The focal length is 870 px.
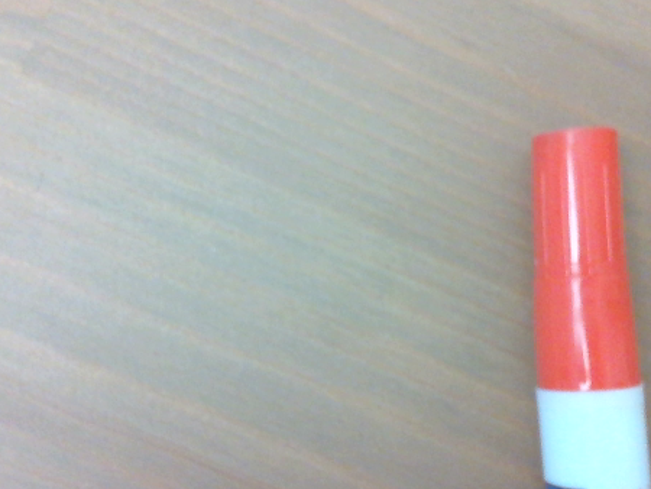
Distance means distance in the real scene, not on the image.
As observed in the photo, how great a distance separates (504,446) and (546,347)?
0.075 feet

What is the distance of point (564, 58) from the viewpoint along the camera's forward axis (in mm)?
168

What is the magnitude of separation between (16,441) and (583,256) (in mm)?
107

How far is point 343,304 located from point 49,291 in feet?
0.18

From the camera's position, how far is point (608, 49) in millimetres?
168

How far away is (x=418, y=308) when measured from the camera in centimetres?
16.5

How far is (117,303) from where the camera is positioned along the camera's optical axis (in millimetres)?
163

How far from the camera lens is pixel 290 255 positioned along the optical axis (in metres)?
0.16

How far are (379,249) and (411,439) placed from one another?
36 millimetres

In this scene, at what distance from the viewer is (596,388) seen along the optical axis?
15.0 cm

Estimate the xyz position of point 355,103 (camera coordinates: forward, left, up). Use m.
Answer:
(0.165, -0.006, 0.026)

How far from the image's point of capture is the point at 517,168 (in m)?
0.17

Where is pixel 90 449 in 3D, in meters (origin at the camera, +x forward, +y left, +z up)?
(0.162, 0.043, -0.038)

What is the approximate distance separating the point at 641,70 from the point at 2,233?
12.4 cm

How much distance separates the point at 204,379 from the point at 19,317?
3.6cm

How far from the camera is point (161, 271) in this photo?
16.3 cm

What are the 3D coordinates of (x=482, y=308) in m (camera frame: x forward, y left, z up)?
(0.165, -0.030, -0.012)

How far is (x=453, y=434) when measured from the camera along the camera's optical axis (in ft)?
0.54
